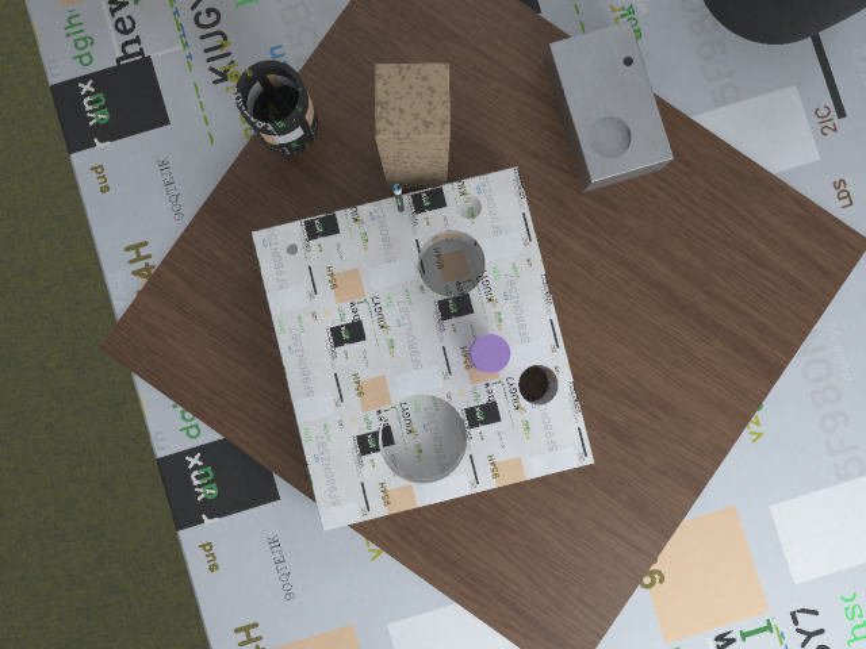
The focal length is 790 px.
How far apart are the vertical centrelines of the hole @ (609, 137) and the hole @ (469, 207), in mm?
97
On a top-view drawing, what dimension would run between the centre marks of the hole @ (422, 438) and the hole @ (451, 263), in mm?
104
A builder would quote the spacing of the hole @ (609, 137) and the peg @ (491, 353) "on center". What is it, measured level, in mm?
153
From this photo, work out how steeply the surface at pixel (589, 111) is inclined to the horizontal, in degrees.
0
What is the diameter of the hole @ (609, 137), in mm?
26
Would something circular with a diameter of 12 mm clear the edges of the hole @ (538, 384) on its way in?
Yes.
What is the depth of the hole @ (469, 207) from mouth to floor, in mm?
4
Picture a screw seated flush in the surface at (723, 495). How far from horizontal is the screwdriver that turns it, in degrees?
90
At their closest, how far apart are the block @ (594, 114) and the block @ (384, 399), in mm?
42
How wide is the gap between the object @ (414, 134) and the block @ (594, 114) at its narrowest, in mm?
73
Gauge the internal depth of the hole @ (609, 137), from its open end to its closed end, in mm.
6
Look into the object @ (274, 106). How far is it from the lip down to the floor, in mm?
51
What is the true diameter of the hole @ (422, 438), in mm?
51
